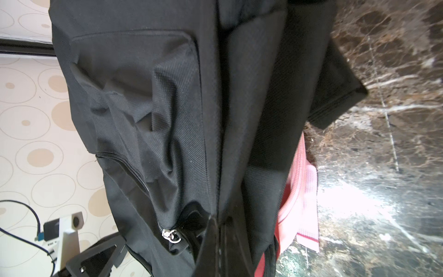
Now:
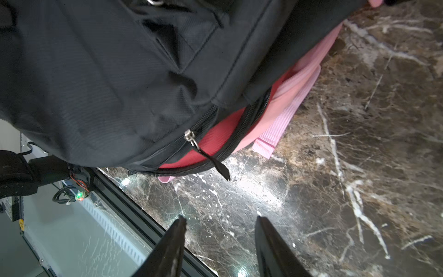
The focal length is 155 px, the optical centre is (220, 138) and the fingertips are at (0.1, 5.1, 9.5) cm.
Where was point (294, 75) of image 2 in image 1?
[289, 195]
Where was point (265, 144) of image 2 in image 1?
[308, 238]
